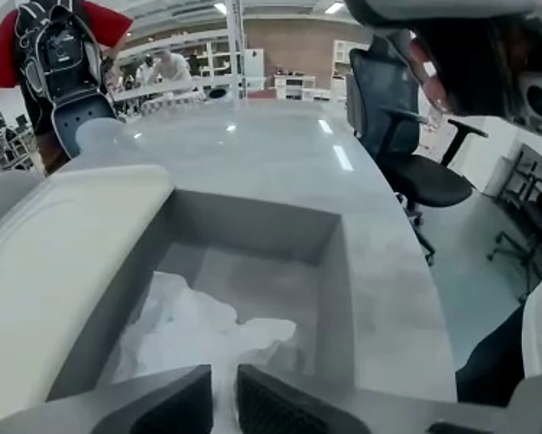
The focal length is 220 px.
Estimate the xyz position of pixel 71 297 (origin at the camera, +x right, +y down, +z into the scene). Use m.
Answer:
(-0.096, 0.036, 0.073)

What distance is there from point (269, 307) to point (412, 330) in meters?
0.116

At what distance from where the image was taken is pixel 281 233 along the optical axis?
0.170 metres

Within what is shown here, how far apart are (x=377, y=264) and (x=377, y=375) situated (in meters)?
0.103

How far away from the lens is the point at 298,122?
58.5cm

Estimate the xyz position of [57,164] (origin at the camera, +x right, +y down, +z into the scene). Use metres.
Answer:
(-1.126, -0.355, 0.849)

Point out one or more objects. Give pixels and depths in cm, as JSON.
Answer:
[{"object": "open box", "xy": [341, 310], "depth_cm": 11.1}]

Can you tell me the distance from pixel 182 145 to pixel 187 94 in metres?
2.654

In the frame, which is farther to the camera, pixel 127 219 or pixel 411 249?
pixel 411 249

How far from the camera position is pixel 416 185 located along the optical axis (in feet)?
2.740

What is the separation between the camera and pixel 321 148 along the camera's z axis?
42.6 cm

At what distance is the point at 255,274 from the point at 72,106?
1.135 metres

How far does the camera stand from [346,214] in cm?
25.7

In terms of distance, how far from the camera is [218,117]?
631mm

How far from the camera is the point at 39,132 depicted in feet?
2.374

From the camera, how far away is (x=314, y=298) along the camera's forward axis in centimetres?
15.7

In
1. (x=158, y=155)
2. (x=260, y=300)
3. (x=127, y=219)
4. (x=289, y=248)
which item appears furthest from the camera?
(x=158, y=155)

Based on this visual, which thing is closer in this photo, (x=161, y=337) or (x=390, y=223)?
(x=161, y=337)
